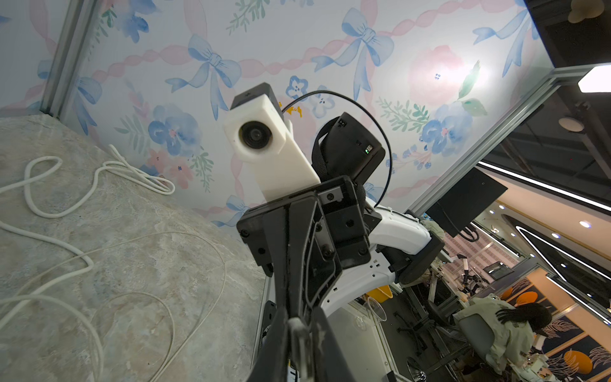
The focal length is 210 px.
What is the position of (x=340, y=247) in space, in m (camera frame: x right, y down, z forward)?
(0.033, 0.041, 0.175)

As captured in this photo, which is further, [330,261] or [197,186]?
[197,186]

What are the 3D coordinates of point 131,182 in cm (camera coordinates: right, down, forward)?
(-45.3, -3.1, 57.0)

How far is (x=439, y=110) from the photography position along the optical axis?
1.904ft

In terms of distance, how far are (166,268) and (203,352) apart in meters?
0.18

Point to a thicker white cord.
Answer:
[166,191]

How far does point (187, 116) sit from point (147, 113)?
11.2cm

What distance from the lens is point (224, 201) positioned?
69.7 centimetres

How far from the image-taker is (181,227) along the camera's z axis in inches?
22.79

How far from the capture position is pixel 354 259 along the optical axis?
17.2 centimetres

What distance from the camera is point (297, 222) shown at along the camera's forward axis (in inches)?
5.68

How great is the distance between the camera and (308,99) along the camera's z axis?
0.58 meters

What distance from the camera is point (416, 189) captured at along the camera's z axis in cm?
67.4

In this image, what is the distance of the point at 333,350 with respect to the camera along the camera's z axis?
0.07m

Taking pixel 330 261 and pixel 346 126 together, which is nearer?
pixel 330 261

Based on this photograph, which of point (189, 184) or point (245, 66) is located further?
point (189, 184)

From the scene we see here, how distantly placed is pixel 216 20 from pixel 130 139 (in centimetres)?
39.6

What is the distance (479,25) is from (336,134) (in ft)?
1.86
